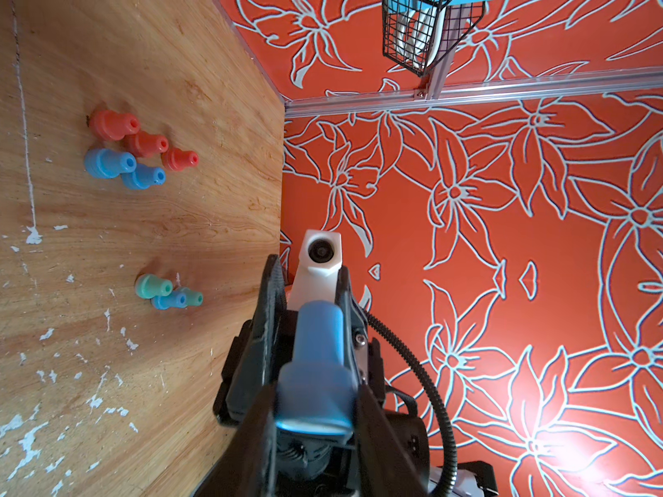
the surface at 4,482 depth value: 7.6in
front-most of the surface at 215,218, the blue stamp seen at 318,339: the blue stamp seen at 318,339
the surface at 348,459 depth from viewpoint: 6.3in
